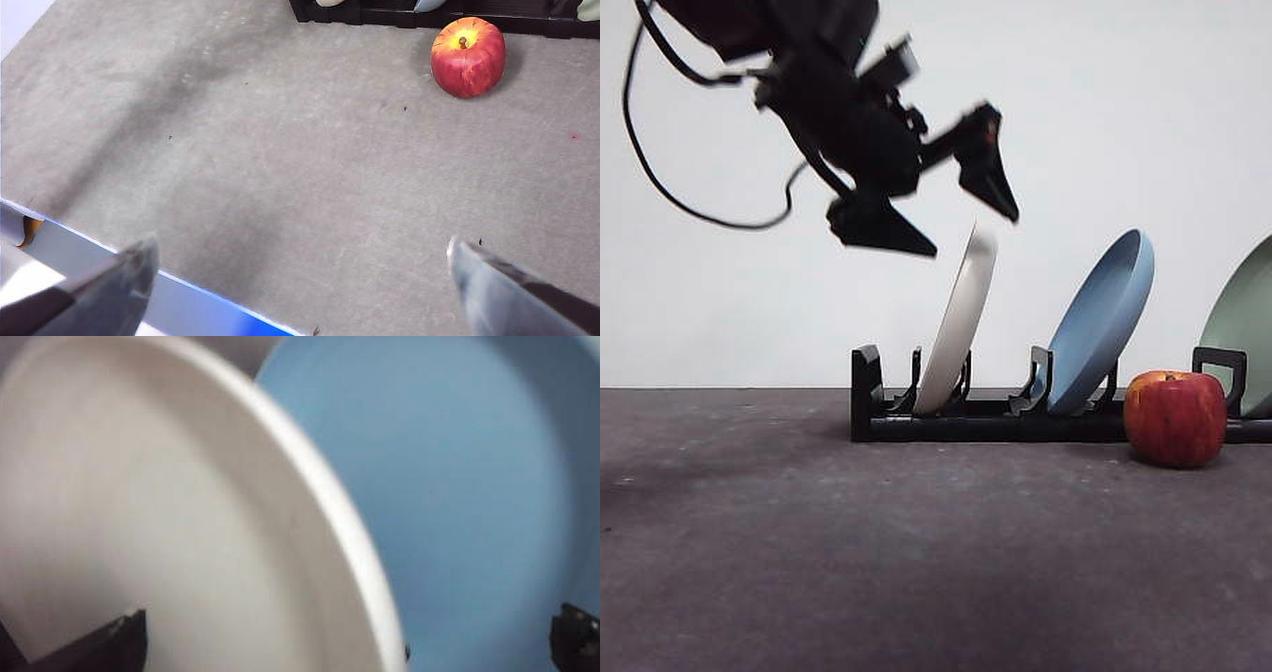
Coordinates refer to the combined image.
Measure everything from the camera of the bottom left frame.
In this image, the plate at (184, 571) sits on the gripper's left.
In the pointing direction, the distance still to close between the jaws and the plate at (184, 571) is 77 mm.
